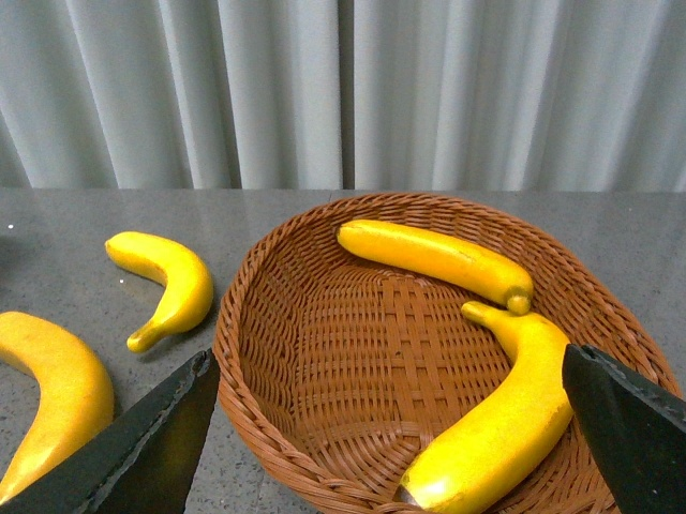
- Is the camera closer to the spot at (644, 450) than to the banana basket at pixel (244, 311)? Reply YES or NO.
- YES
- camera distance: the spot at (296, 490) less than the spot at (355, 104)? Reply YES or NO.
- YES
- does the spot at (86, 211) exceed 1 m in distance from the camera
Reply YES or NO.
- NO
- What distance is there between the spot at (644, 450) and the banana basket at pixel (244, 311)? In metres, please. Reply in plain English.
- It comes to 0.238 m.
